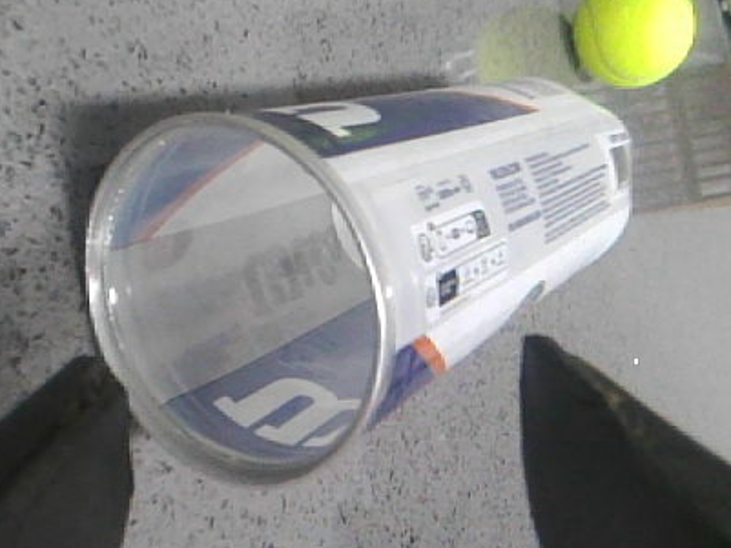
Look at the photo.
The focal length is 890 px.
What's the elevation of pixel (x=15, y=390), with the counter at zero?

Approximately 0.0 cm.

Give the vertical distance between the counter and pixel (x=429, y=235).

Approximately 7.3 cm.

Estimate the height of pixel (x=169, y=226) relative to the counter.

Approximately 1.5 cm.

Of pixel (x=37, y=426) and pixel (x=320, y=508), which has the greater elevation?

Pixel (x=37, y=426).

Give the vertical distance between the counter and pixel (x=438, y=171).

Approximately 7.0 cm.

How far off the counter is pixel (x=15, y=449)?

Approximately 7.8 cm.

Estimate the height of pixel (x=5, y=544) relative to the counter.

Approximately 8.6 cm.

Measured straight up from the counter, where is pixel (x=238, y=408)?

Approximately 2.4 cm.

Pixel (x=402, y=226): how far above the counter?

Approximately 7.3 cm.

